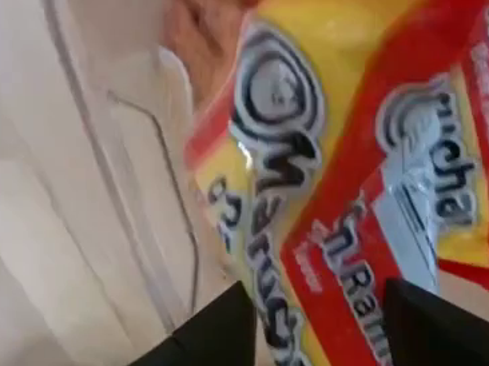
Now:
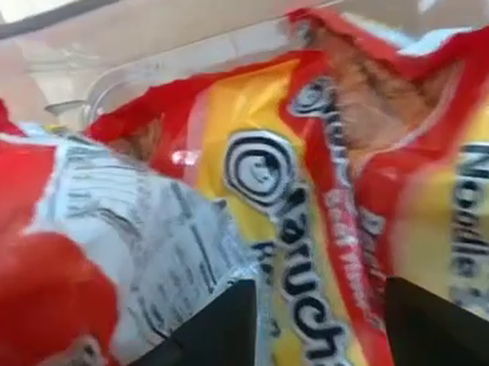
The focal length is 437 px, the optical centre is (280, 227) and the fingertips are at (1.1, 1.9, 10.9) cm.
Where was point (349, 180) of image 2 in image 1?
out of view
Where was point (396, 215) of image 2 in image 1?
out of view
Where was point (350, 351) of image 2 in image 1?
[478, 185]
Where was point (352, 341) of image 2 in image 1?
[480, 175]
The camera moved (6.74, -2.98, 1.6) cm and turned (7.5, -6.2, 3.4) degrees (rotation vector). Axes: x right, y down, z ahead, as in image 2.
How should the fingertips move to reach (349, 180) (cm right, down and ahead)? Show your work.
Same point in image 1: out of view, so can't triangulate
Estimated depth ~ 11.7 cm
Right of the camera = (x - centre x) * depth / focal length = (349 - 280) * 11.7 / 437 = 1.8 cm
Down from the camera = (y - centre y) * depth / focal length = (180 - 227) * 11.7 / 437 = -1.3 cm
Offset = (right, down, depth) - fingertips = (1.8, -1.3, 11.7) - (1.1, 1.9, 10.9) = (0.7, -3.2, 0.8) cm
Is that point where the fingertips would close? no
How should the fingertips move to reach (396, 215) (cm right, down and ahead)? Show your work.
Same point in image 1: out of view, so can't triangulate
Estimated depth ~ 11.1 cm
Right of the camera = (x - centre x) * depth / focal length = (396 - 280) * 11.1 / 437 = 2.9 cm
Down from the camera = (y - centre y) * depth / focal length = (215 - 227) * 11.1 / 437 = -0.3 cm
Offset = (right, down, depth) - fingertips = (2.9, -0.3, 11.1) - (1.1, 1.9, 10.9) = (1.8, -2.2, 0.2) cm
Is that point where the fingertips would close? no
